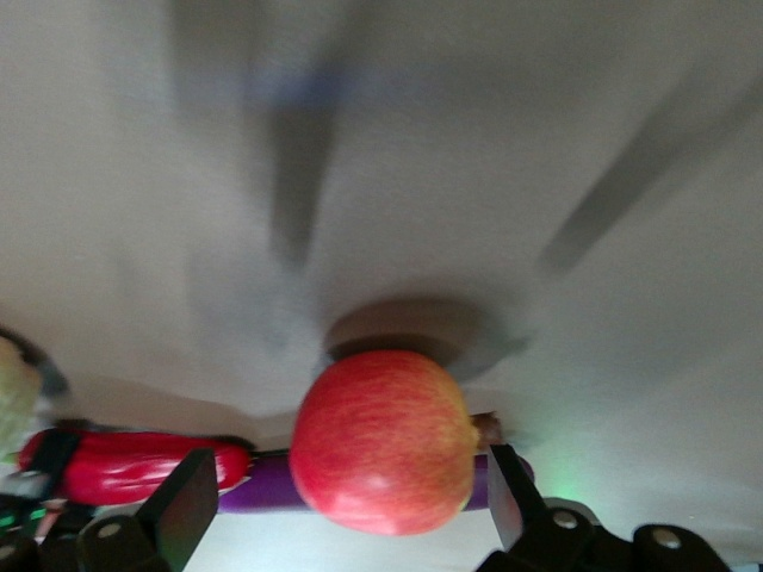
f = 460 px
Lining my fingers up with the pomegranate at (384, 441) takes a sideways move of 1.1 centimeters right.
